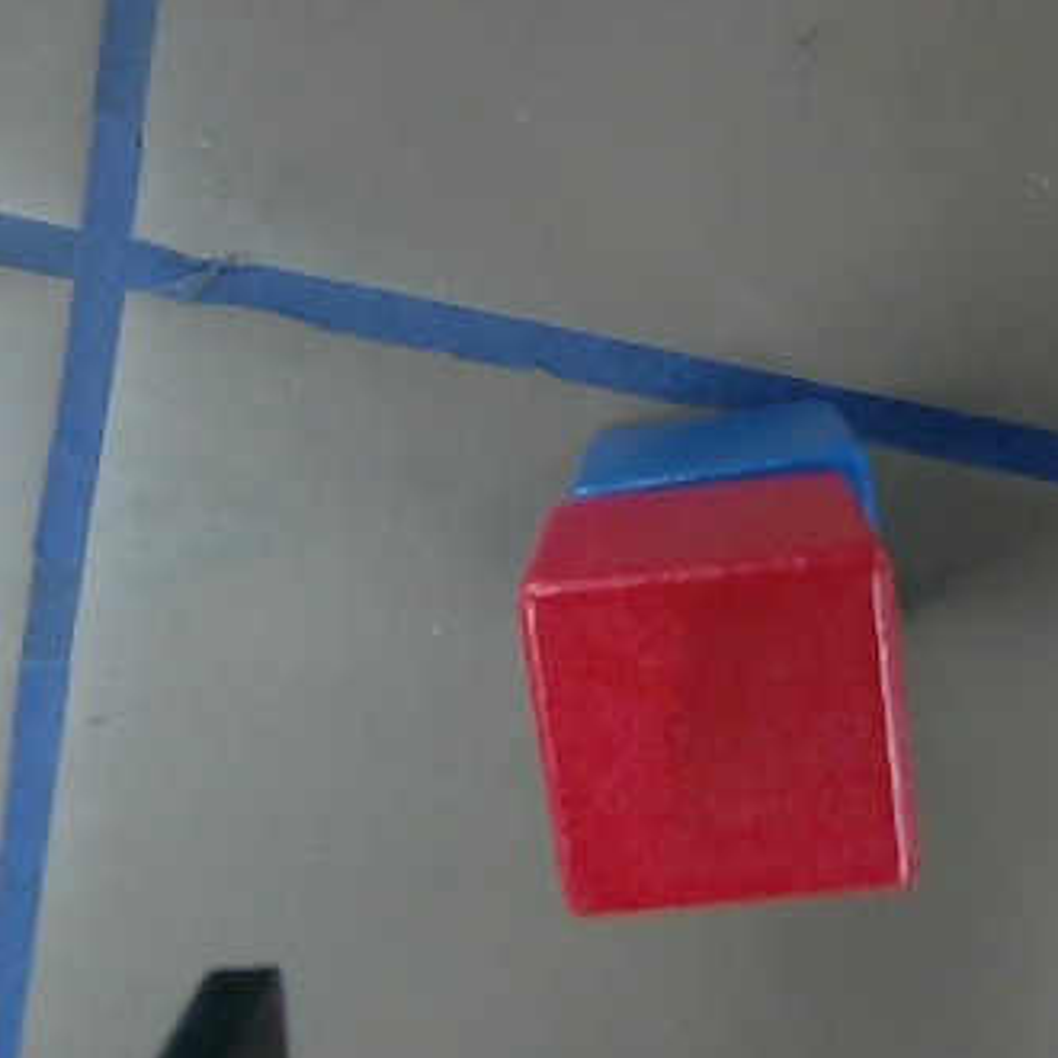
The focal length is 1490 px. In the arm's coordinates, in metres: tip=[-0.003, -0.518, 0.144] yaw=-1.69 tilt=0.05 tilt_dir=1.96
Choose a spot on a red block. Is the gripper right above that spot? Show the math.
Red block: at (710, 629)
Where the gripper would land: (720, 836)
Gap right in the image: about -0.001 m
Gap up in the image: about 0.029 m
Image right, in the arm's axes = (cos(yaw), sin(yaw)) = (cos(-1.69), sin(-1.69)) = (-0.119, -0.993)
Image up, in the arm's axes = (-sin(yaw), cos(yaw)) = (0.993, -0.119)
Move = gap right * image right + gap up * image up = -0.001 * (-0.119, -0.993) + 0.029 * (0.993, -0.119) = (0.029, -0.002) m
Goal = tip + move = (-0.003, -0.518) + (0.029, -0.002) = (0.026, -0.520) m
Length of the move = sqrt(0.029^2 + (-0.002)^2) = 0.029 m
Lined up (within 0.02 m)? 0.029 >= 0.02, so no
